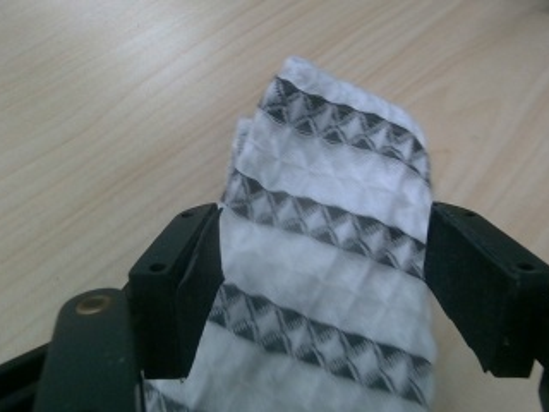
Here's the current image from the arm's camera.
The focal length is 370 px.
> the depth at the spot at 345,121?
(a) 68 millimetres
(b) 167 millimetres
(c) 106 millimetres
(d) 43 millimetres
b
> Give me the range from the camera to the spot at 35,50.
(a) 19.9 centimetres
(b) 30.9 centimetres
a
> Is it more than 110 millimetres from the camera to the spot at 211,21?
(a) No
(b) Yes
b
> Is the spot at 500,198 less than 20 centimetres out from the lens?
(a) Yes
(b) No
a
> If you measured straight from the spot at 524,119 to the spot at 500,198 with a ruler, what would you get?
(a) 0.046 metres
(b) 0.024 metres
a
